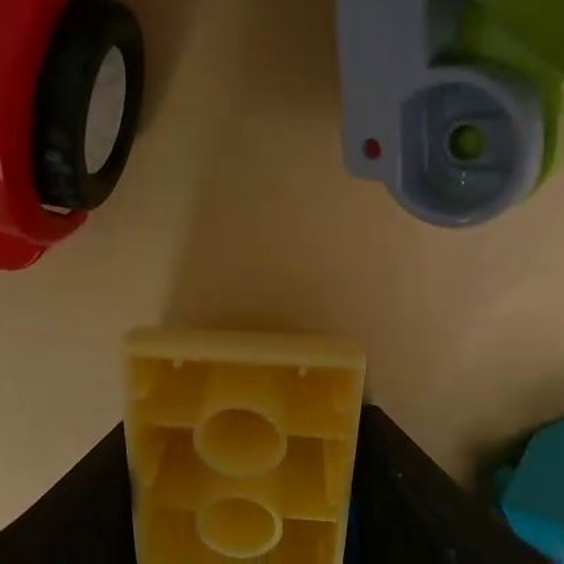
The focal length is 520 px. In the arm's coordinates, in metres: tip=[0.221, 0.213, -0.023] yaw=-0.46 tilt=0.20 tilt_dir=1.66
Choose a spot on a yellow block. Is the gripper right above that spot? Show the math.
Yellow block: at (243, 451)
Spot straight below the gripper: (254, 437)
Error right in the picture: about 0.000 m
Error up in the picture: about 0.010 m (as if seen from straight overhead; perspective puts the point's pixel below the landing spot)
Picture right, in the arm's axes = (cos(yaw), sin(yaw)) = (cos(-0.46), sin(-0.46)) = (0.896, -0.444)
Picture up, in the arm's axes = (-sin(yaw), cos(yaw)) = (0.444, 0.896)
Move = error right * picture right + error up * picture up = 0.000 * (0.896, -0.444) + 0.010 * (0.444, 0.896) = (0.004, 0.009) m
New position = tip + move = (0.221, 0.213) + (0.004, 0.009) = (0.225, 0.222) m
Distance to move = sqrt(0.004^2 + 0.009^2) = 0.010 m
Lined up (within 0.02 m)? 0.010 < 0.02, so yes
